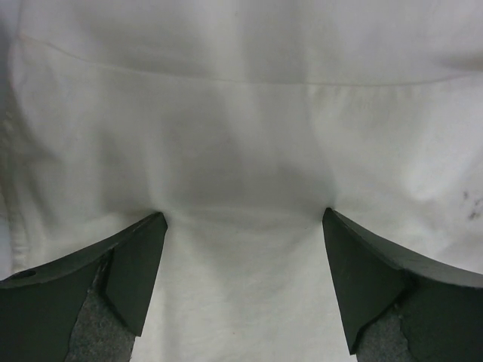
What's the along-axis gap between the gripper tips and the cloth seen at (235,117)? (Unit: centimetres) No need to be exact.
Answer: 3
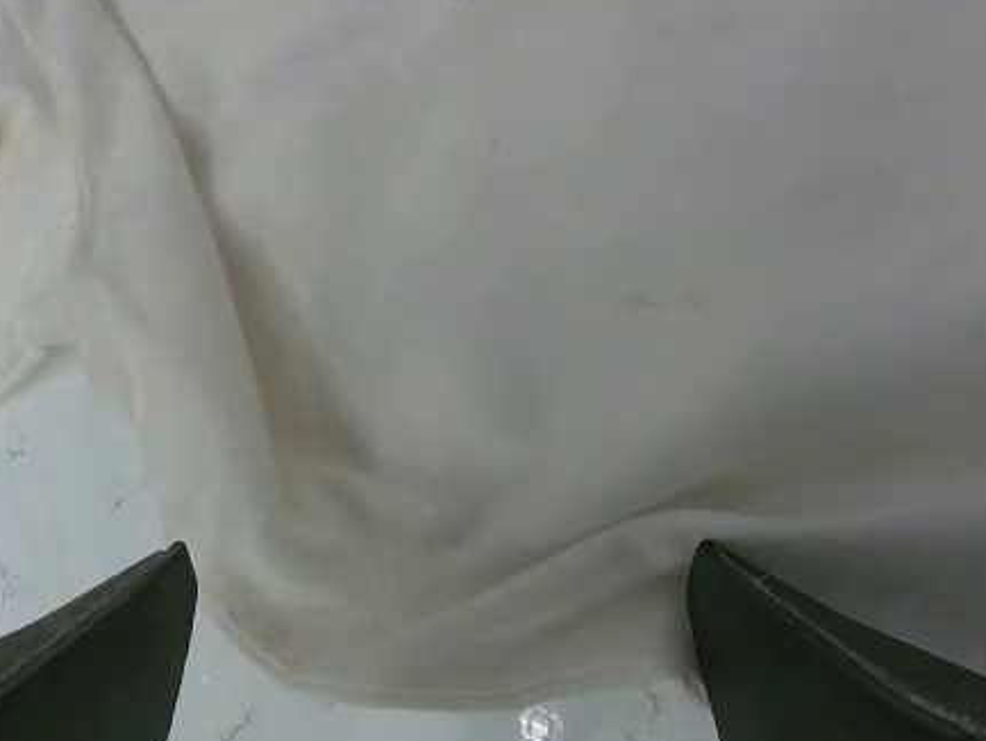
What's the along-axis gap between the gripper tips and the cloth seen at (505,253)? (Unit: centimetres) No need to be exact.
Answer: 5
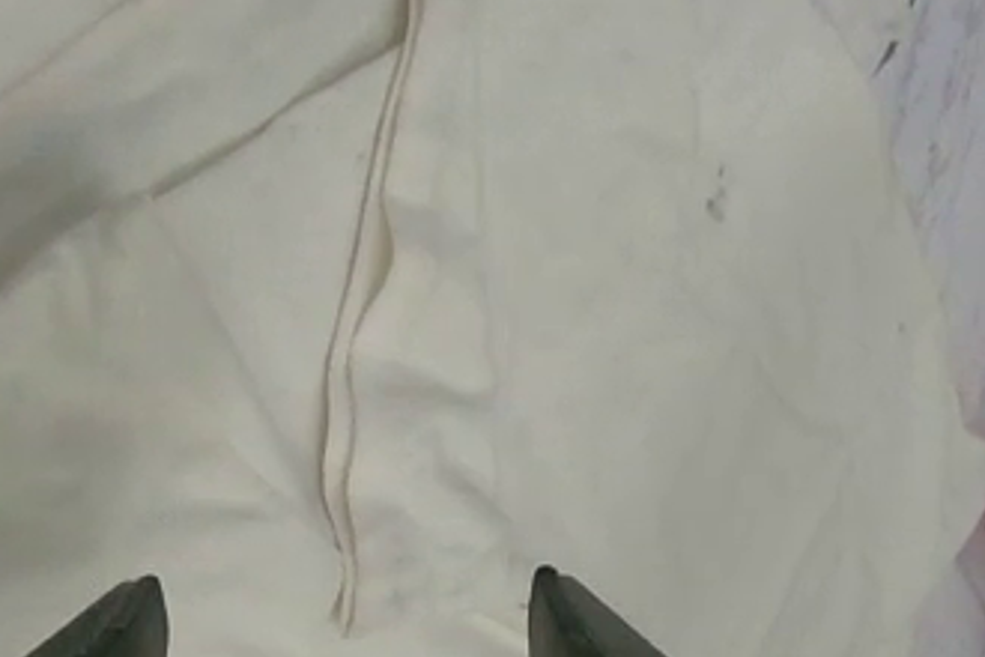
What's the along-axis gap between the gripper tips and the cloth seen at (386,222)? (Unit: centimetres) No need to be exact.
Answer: 18
